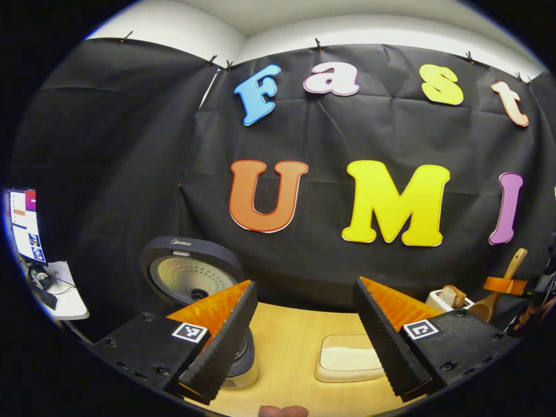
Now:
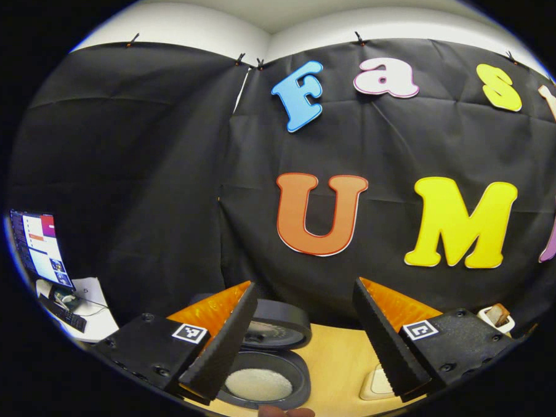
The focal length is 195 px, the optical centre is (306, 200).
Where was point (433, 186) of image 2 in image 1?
[363, 168]
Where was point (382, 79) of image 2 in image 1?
[328, 80]
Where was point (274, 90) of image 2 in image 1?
[237, 90]
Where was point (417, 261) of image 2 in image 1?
[353, 237]
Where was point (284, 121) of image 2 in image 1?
[241, 116]
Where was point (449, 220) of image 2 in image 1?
[381, 199]
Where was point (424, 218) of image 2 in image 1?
[356, 196]
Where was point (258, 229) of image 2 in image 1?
[212, 211]
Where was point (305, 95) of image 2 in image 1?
[262, 94]
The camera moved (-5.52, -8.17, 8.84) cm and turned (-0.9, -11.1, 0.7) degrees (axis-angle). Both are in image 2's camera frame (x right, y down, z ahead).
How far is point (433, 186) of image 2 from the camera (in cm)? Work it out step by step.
In image 1: (363, 168)
Lens distortion: too large to triangulate
Estimated depth: about 44.7 cm
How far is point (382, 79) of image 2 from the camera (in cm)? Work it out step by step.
In image 1: (328, 80)
Lens distortion: too large to triangulate
Estimated depth: about 50.7 cm
